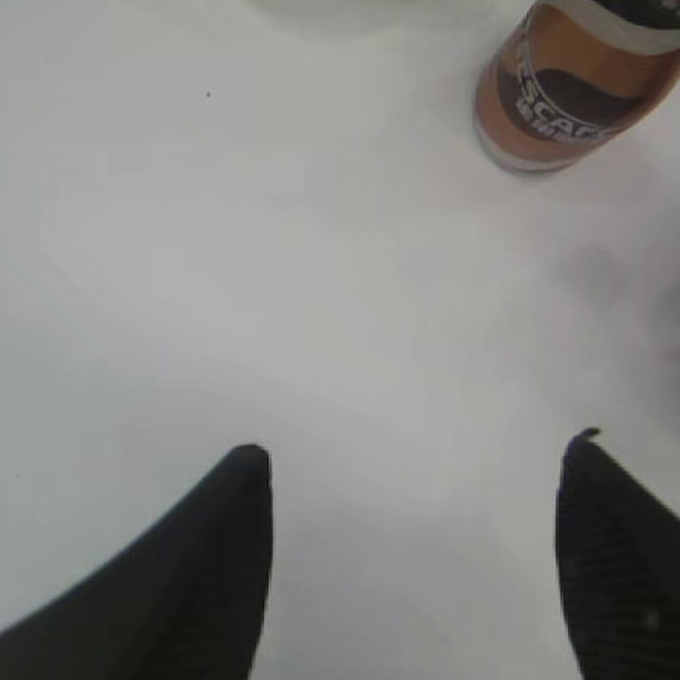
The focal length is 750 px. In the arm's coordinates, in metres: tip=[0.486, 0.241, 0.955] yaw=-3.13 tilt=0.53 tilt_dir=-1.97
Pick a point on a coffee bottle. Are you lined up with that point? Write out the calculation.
Coffee bottle: at (602, 48)
Spot straight below the gripper: (300, 428)
Gap right in the image ~ 0.082 m
Gap up in the image ~ 0.125 m
Image right, in the arm's axes = (cos(yaw), sin(yaw)) = (cos(-3.13), sin(-3.13)) = (-1.000, -0.012)
Image up, in the arm's axes = (-sin(yaw), cos(yaw)) = (0.012, -1.000)
Move = gap right * image right + gap up * image up = 0.082 * (-1.000, -0.012) + 0.125 * (0.012, -1.000) = (-0.081, -0.126) m
Goal = tip + move = (0.486, 0.241) + (-0.081, -0.126) = (0.405, 0.115) m
Distance to move = sqrt((-0.081)**2 + (-0.126)**2) = 0.150 m
Lined up (within 0.02 m)? 0.150 >= 0.02, so no
